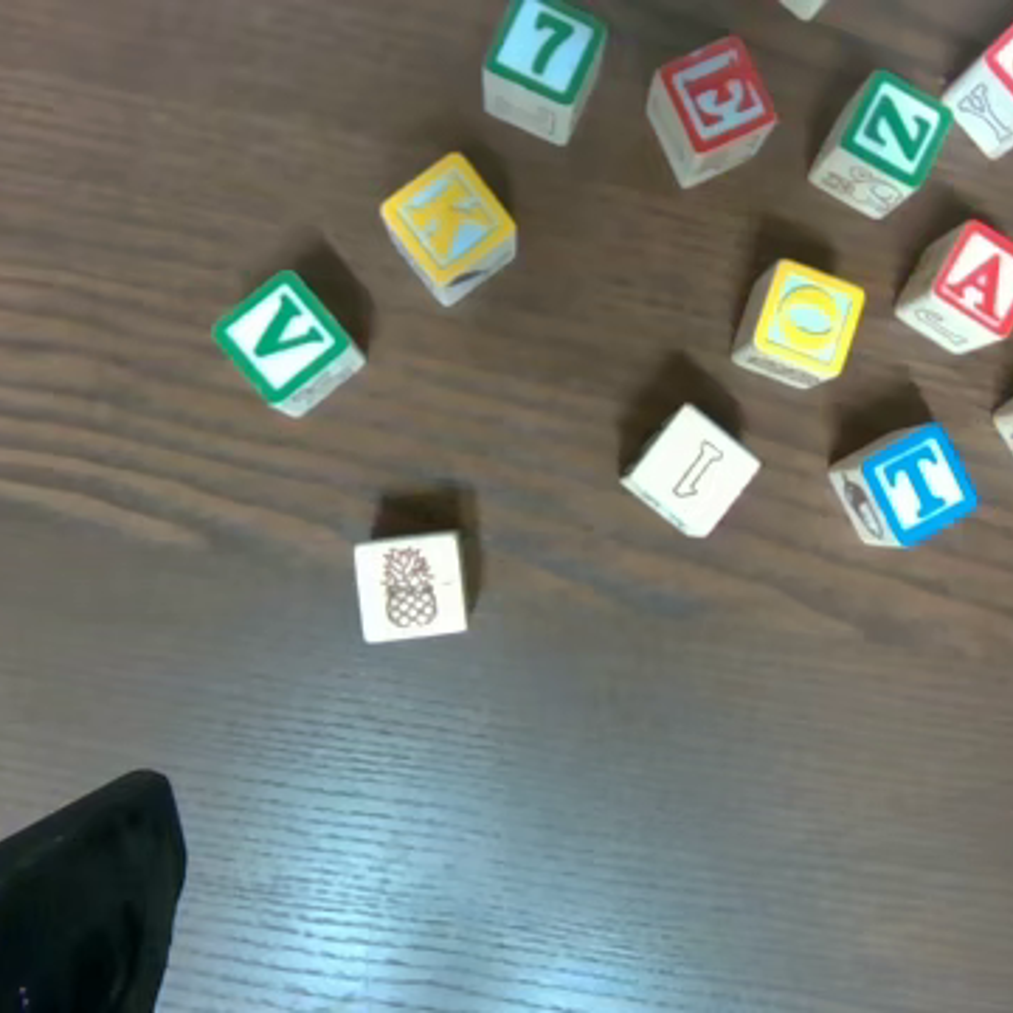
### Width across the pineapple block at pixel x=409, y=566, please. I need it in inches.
1.2 in

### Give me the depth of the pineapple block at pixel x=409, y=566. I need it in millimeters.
270 mm

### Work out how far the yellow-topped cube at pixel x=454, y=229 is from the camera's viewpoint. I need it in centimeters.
27.3 cm

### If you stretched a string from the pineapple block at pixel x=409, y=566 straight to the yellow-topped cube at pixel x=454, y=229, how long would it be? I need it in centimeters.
10.1 cm

